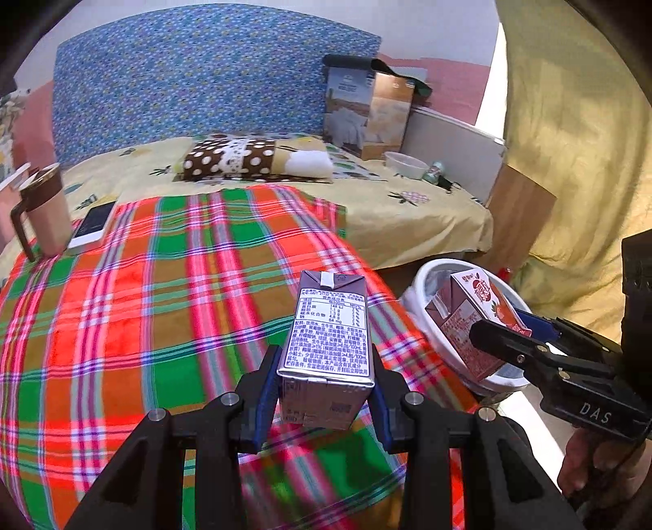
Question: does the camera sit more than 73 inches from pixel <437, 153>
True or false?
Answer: false

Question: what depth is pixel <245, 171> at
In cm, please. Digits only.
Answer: 67.6

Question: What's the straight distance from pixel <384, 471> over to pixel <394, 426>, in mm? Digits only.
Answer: 117

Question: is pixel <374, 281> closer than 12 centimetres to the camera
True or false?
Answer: false

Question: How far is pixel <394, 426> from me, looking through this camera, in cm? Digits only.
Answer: 6.8

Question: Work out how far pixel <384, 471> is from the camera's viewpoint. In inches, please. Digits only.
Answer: 5.6

